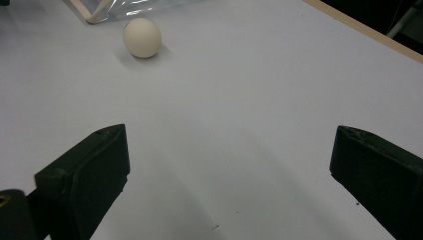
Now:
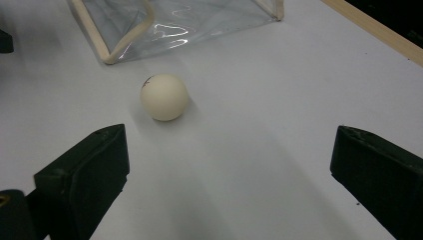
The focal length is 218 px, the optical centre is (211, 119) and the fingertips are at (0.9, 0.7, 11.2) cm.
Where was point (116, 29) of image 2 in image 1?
out of view
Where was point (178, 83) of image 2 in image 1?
[152, 26]
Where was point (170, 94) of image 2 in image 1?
[147, 34]
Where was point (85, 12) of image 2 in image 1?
out of view
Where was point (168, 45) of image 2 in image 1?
[139, 9]
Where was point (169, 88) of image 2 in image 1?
[145, 28]
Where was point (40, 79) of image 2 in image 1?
[32, 34]
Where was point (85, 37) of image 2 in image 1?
[66, 5]
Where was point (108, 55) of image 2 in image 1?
[89, 15]
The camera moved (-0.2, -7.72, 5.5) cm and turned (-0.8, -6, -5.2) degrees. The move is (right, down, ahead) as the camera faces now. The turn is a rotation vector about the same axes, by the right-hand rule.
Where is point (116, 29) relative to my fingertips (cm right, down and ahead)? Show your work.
Same point in image 1: out of view, so can't triangulate
Depth by eye: about 25.9 cm
Right of the camera: about -11.4 cm
Down from the camera: about -10.8 cm
Offset = (right, down, depth) - fingertips = (-11.4, -10.8, 25.9) - (0.9, 0.7, 11.2) = (-12.3, -11.5, 14.7) cm
Between the fingers? no
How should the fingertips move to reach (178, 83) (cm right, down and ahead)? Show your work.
Same point in image 1: (152, 26)
Lens distortion: small
Without the rotation = (152, 26) rotated by (0.8, 6, 5.2) degrees = (184, 20)
Shift in y = 20 - 83 = -63 px
Pixels from centre = 20 - 119 = -99 px
Depth = (focal length * move down - pixels from centre * move ahead) / shift = (218 * (-7.72) - (-99) * 5.5) / (-63) = (-1682.96 - (-544.5)) / (-63) = -1138.46 / (-63) = 18.1 cm
Right of the camera = (x - centre x) * depth / focal length = (178 - 211) * 18.1 / 218 = -2.7 cm
Down from the camera = (y - centre y) * depth / focal length = (83 - 119) * 18.1 / 218 = -3.0 cm
Offset = (right, down, depth) - fingertips = (-2.7, -3.0, 18.1) - (0.9, 0.7, 11.2) = (-3.6, -3.7, 6.9) cm
Between the fingers? no
